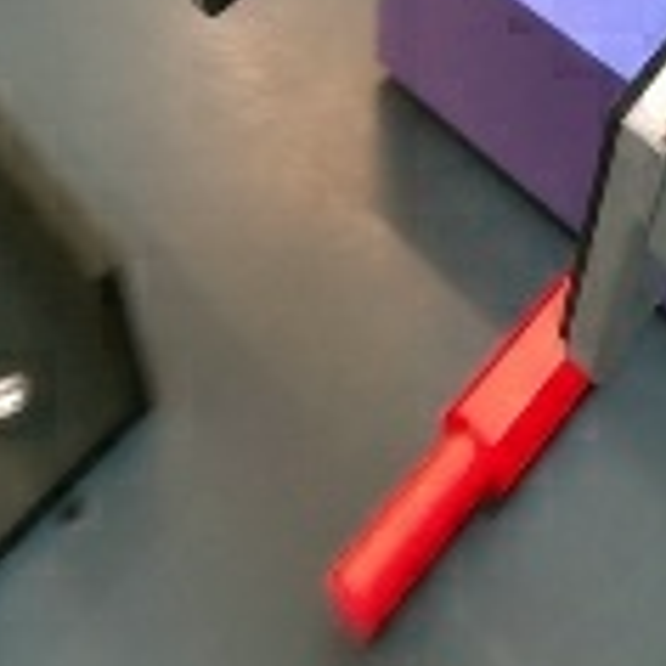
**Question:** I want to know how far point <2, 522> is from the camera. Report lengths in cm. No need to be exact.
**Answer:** The distance from the camera to point <2, 522> is 23 cm.

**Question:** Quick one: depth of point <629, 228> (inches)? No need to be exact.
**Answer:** Seen from the camera, point <629, 228> lies at a depth of 5 in.

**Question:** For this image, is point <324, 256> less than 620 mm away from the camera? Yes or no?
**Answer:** Yes

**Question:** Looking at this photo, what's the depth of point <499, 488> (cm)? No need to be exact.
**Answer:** Looking through the camera, point <499, 488> is about 22 cm away.

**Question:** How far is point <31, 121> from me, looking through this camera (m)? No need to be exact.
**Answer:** Point <31, 121> has a depth from the camera of 0.30 m.

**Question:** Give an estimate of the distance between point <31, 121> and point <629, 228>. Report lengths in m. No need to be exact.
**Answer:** The distance separating point <31, 121> and point <629, 228> is roughly 0.24 m.

